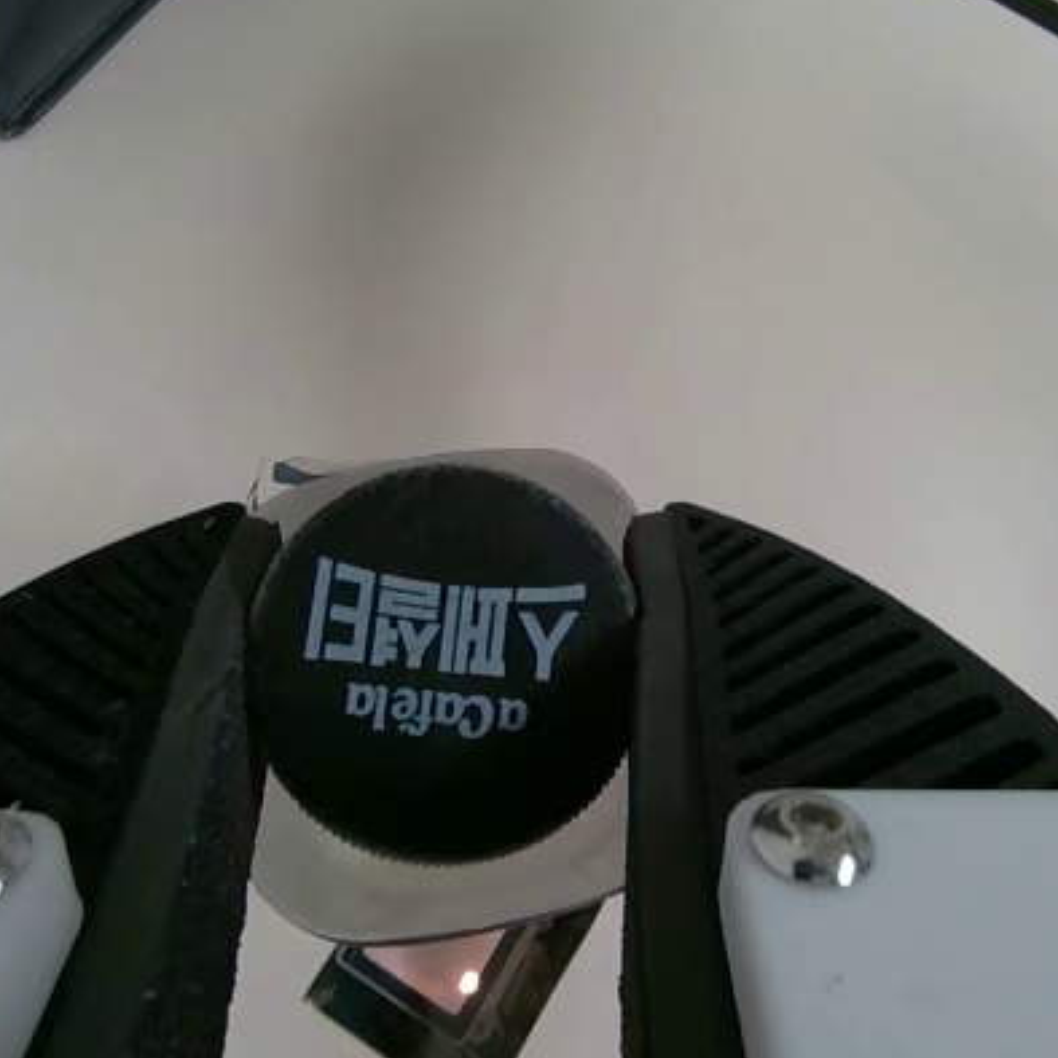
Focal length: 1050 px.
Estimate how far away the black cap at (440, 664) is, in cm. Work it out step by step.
Real size: about 3.9 cm
Opposite edges: (440, 465), (440, 860)
Size in the image = 860 - 465 = 395 px
Distance = focal length * real size / size in the image = 1050 * 3.9 / 395 = 10.4 cm
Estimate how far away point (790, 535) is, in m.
0.350
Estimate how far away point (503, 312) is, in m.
0.361
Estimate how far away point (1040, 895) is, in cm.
6.5
